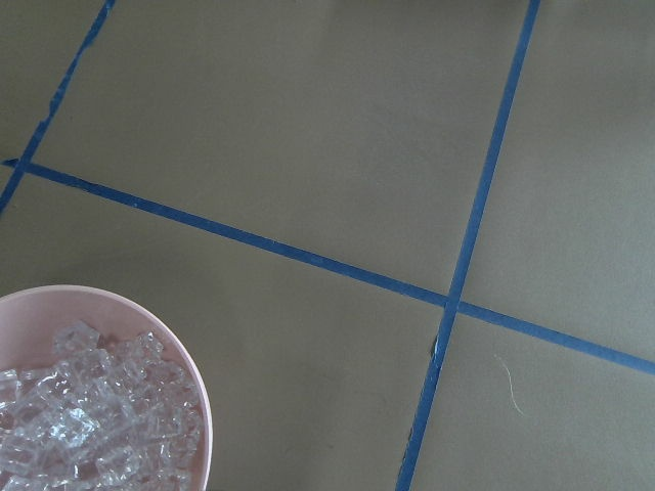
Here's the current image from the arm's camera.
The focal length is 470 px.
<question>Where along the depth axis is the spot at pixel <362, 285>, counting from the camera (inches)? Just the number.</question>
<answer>15.9</answer>
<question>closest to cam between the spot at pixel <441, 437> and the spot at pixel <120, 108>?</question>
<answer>spot at pixel <441, 437></answer>
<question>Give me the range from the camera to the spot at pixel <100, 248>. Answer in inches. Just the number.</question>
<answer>16.1</answer>
